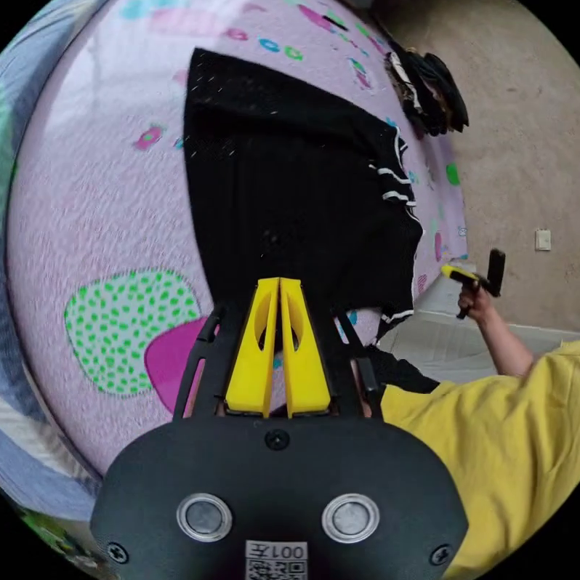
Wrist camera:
Q: which one closer to camera, the spot at pixel column 144, row 267 or the spot at pixel column 304, row 299?
A: The spot at pixel column 304, row 299
Q: What depth would a depth sensor at the camera report for the spot at pixel column 270, row 291, in mm? Roughly is fine.
A: 115mm
Q: More than 30mm between the camera and the spot at pixel column 255, row 405? (yes/no)
A: Yes
